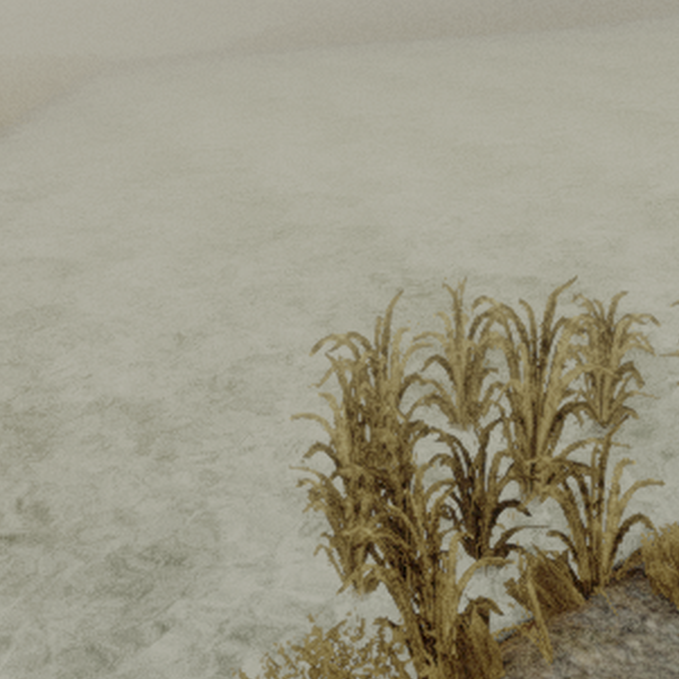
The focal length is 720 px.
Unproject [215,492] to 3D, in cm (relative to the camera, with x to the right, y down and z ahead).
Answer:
(-110, 129, 648)

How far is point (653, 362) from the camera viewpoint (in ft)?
26.1

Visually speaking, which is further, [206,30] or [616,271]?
[206,30]

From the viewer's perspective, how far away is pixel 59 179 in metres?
16.1

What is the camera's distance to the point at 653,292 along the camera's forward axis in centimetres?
942

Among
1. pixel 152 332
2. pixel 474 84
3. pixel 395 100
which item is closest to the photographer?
pixel 152 332

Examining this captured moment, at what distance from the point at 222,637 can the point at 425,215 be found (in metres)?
8.78

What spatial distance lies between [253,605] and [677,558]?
2793mm

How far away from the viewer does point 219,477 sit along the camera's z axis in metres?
6.66

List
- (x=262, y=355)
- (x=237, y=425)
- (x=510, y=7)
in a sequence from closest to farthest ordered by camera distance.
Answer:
(x=237, y=425) < (x=262, y=355) < (x=510, y=7)

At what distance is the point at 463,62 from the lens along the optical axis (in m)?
28.5

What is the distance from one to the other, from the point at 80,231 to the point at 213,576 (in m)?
8.90

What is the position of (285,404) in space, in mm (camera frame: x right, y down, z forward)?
(-585, 629, 7611)

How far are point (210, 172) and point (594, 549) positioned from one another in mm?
13257

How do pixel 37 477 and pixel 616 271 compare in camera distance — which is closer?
pixel 37 477

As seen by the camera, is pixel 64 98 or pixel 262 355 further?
pixel 64 98

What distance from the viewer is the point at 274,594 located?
217 inches

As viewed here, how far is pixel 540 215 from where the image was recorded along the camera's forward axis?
40.0 ft

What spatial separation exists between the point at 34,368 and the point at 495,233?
23.4 ft

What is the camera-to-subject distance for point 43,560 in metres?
5.88

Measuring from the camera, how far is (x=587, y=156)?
49.9 feet

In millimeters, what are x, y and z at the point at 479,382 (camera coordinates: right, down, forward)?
(1209, 331, 6573)

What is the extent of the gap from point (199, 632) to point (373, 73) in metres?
26.0
